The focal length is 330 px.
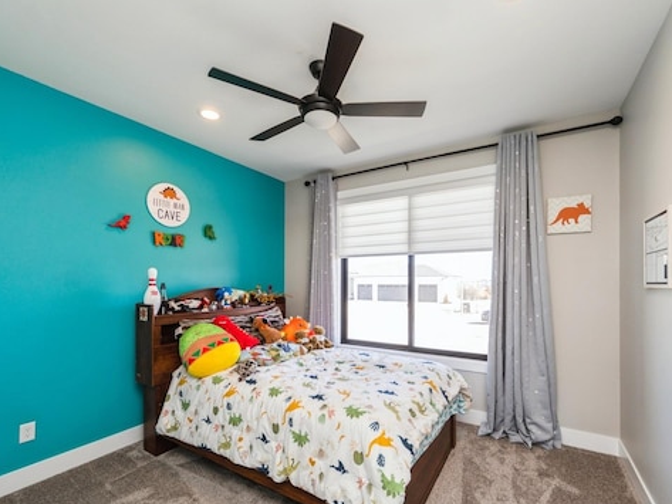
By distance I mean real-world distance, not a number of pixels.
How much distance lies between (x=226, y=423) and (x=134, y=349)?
3.78ft

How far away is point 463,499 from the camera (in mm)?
1898

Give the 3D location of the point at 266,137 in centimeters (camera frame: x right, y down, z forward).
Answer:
(-47, -77, 228)

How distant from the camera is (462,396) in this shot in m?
2.46

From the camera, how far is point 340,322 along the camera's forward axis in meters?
3.79

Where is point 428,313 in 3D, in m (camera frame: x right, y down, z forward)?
(0.96, 0.64, 3.37)

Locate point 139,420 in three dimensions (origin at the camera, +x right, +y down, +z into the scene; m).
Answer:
(-1.61, 1.40, 2.67)

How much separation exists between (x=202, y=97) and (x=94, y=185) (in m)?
1.04

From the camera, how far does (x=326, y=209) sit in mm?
3766

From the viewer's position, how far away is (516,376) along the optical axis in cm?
260

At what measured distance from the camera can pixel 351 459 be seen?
59.9 inches

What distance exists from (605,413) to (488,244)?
155 cm

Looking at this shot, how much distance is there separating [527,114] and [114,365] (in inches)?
148

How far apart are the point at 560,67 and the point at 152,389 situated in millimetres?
3574

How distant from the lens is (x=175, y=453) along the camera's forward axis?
8.02 ft

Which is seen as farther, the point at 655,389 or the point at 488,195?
the point at 488,195

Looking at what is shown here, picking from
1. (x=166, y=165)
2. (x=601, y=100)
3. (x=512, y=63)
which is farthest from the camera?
(x=166, y=165)

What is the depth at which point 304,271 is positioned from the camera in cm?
404

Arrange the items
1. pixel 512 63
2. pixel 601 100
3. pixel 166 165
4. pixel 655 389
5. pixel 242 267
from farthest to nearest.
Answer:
pixel 242 267
pixel 166 165
pixel 601 100
pixel 512 63
pixel 655 389

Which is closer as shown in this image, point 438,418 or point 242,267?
point 438,418

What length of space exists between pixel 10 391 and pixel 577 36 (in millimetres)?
3889

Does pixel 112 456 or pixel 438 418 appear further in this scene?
pixel 112 456

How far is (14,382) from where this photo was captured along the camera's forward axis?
81.0 inches
